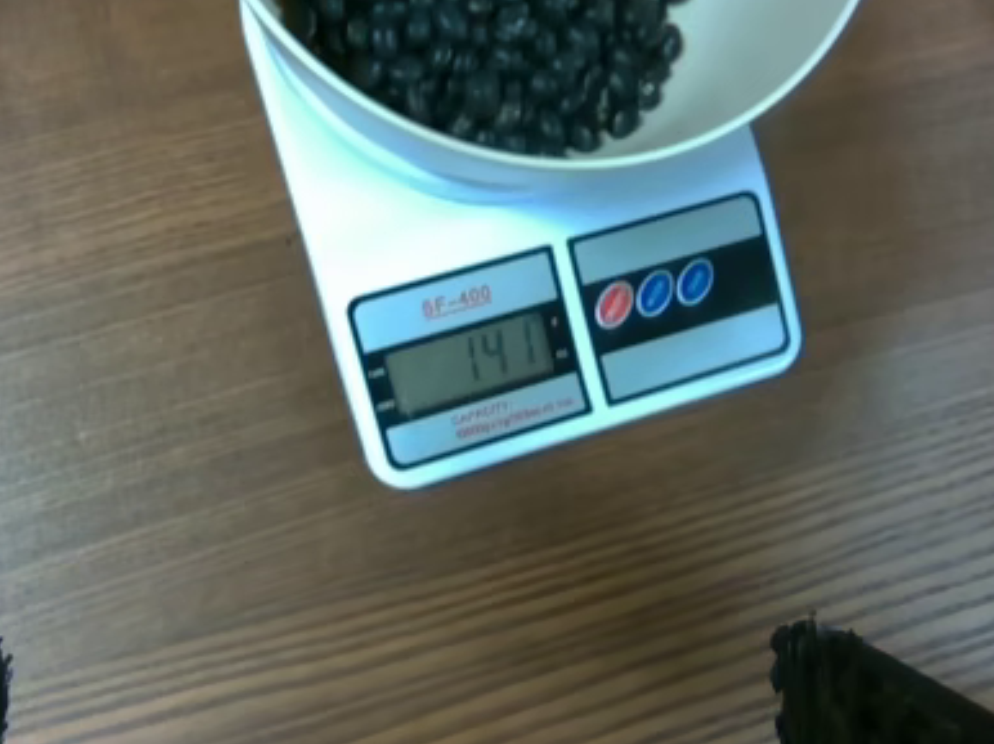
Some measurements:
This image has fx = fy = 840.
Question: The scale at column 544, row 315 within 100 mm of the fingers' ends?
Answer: no

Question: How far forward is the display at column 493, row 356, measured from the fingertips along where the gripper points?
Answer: 168 mm

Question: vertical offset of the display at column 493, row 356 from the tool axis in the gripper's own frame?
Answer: 40 mm down

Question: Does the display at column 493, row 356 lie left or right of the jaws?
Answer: right

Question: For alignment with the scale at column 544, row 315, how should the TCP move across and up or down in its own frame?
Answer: 42 mm right; 29 mm down

